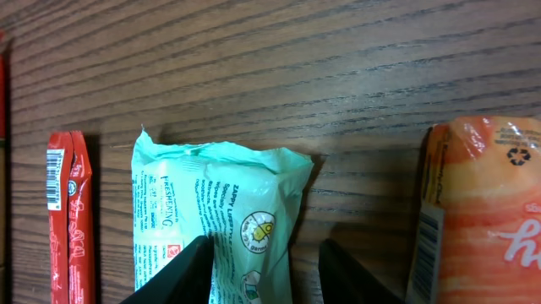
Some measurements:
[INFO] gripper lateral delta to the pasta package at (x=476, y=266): Right by 5.5 cm
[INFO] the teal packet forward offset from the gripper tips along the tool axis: 1.0 cm
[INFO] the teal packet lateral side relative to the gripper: Left
